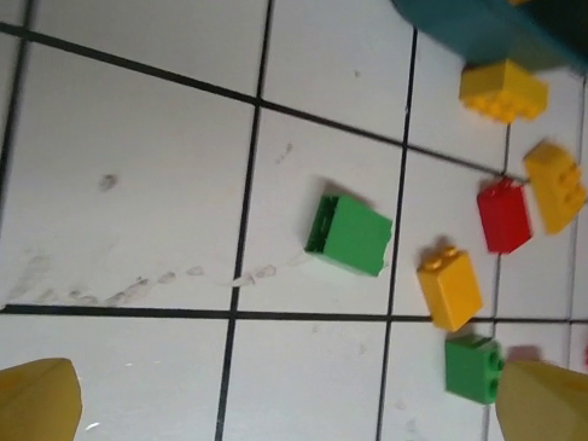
Poking the green brick located at <349, 233> so it drifts away from the small yellow brick located at <499, 91>: left or right side, as the camera sees it? Answer: right
Pushing the small yellow brick located at <499, 91> over toward the green brick located at <349, 233>: right or left, camera view? Answer: left
